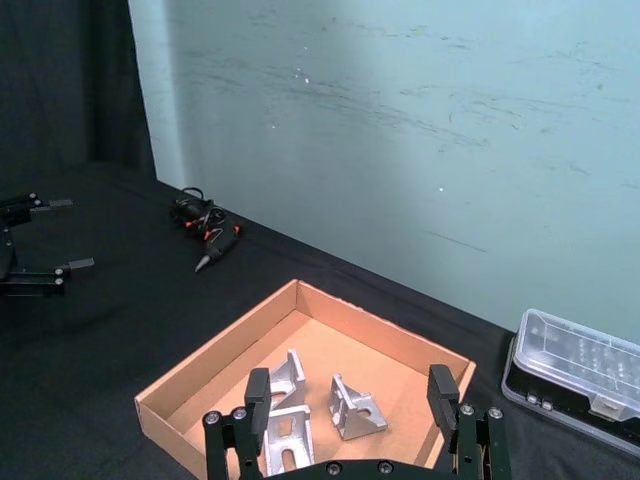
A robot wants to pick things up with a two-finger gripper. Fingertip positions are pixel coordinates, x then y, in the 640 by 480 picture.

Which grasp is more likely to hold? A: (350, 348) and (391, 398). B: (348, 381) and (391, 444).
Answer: B

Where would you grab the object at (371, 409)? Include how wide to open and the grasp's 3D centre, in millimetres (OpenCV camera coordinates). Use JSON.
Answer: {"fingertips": [[330, 372], [386, 451]], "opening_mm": 83, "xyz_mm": [30, 139, 325]}

